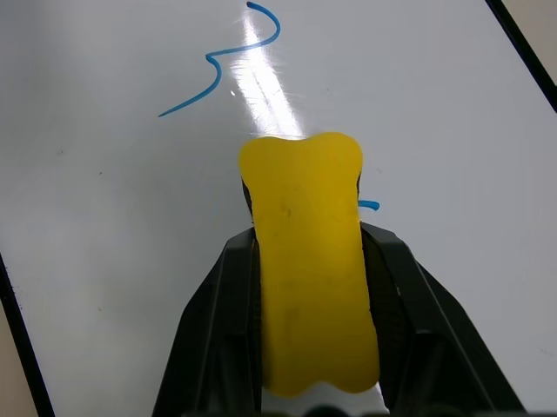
Under the convention that brightness falls off with distance from the lens in a depth image, which object shows up more brightly, the yellow eraser or the short blue stroke?
the yellow eraser
If a photographer sorted just the yellow eraser and the short blue stroke into near and far layers, would the short blue stroke go in the foreground or the background?
the background
If the right half of the photo were blacked out, could you still see the short blue stroke?
no
Which side should I shove the short blue stroke from, right or left, so it slides out of the frame across the more distant side edge?
right
